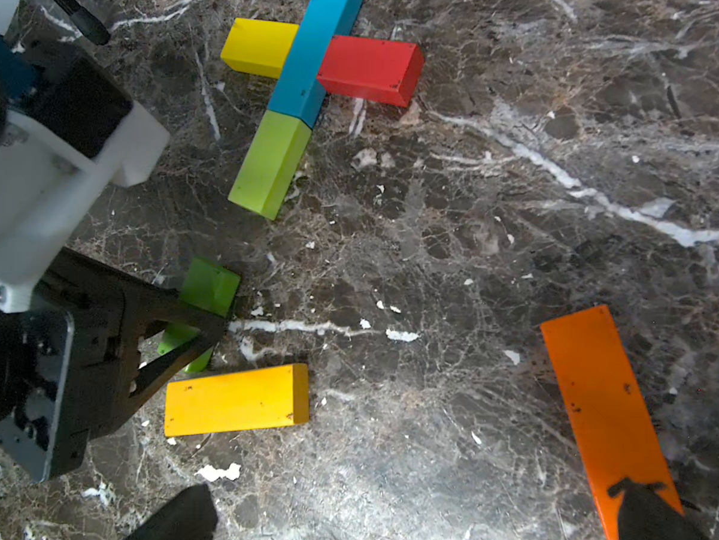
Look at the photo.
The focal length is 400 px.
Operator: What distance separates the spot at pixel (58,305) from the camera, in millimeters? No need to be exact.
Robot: 158 mm
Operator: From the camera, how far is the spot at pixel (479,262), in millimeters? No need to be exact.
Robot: 201 mm
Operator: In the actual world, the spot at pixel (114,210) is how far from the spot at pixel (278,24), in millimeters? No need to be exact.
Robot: 185 mm
